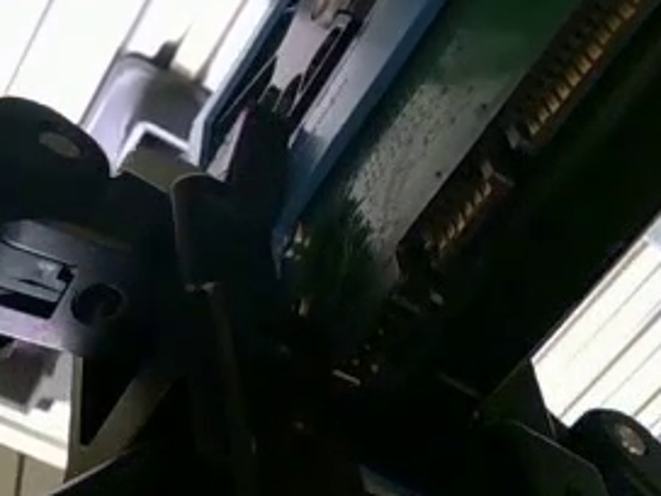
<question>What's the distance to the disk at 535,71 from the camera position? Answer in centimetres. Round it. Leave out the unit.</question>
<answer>10</answer>
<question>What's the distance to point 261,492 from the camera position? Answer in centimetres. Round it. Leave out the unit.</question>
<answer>8</answer>
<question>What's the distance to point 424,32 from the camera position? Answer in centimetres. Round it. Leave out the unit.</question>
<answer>12</answer>
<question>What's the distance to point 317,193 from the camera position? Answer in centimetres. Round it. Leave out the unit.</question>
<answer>13</answer>
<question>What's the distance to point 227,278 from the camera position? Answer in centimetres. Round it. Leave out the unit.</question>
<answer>11</answer>
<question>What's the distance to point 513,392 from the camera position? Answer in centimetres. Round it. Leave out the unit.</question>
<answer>12</answer>
